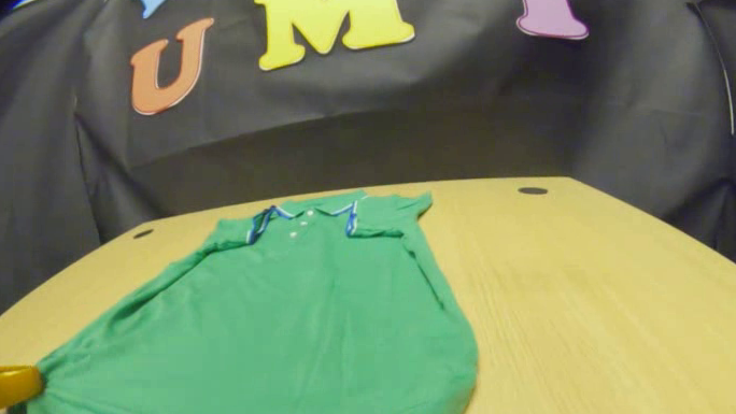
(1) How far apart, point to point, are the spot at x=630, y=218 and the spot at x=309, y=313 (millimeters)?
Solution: Just about 466 mm.
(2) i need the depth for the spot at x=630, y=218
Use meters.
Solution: Somewhere near 0.406 m.
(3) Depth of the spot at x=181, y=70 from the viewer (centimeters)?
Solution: About 76.2 cm from the camera.
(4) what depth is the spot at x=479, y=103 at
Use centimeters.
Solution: Somewhere near 65.5 cm.
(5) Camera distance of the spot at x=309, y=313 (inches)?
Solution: 10.7 in from the camera.
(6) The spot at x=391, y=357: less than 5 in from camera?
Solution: No
